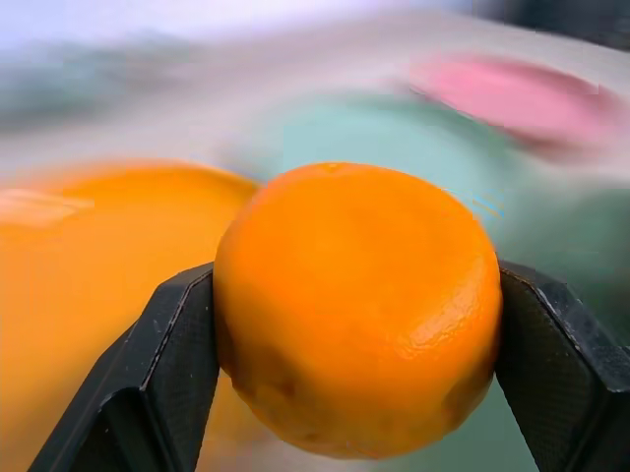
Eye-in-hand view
Input: Can you see the orange ball? Yes or no?
Output: yes
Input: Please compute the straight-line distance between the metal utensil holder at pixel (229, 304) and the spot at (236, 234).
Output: I don't see the metal utensil holder anywhere in the frame.
